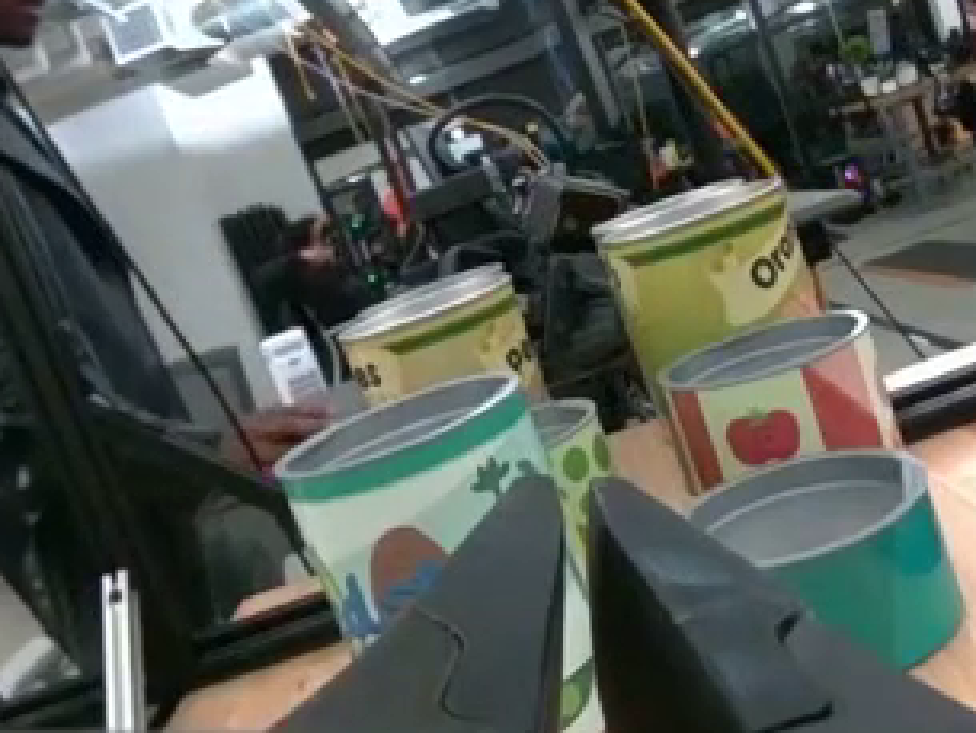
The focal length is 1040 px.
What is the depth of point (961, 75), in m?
5.363
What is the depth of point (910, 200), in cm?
623.3
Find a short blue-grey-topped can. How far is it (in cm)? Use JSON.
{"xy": [865, 548], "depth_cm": 21.8}
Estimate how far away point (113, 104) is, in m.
5.355
